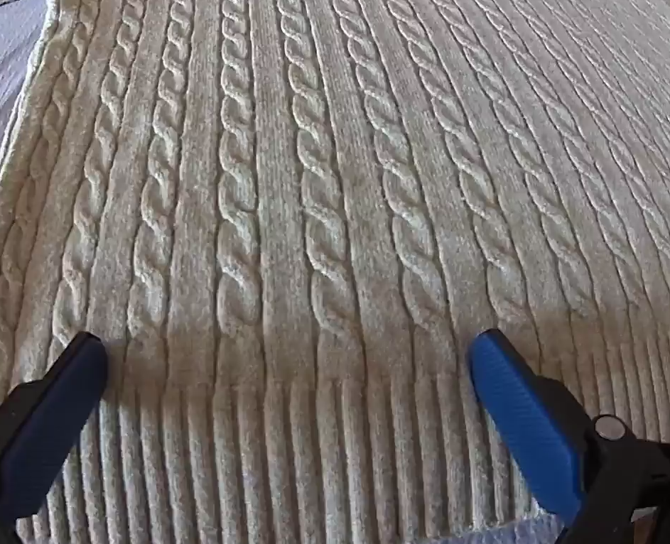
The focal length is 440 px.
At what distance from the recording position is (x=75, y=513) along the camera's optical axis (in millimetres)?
86

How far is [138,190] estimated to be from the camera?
12.6cm

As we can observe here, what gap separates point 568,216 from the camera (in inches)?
5.33

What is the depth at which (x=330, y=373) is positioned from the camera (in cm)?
11.0

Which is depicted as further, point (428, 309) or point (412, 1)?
point (412, 1)

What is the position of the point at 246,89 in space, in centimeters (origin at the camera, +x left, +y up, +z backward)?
(3.2, 6.7, -14.9)

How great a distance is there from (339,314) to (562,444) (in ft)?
0.218

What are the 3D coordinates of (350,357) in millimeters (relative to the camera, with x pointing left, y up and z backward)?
(-4, -22, -112)

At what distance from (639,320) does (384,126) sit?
0.112 m

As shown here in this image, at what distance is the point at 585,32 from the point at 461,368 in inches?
8.38

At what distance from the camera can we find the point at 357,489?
3.87 inches

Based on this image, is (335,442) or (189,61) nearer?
(335,442)

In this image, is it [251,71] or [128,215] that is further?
[251,71]

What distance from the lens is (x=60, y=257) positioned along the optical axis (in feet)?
0.375

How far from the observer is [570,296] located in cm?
12.3

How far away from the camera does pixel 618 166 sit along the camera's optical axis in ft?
0.487

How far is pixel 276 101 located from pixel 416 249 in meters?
0.074

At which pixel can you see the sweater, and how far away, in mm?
(293, 181), 133 mm
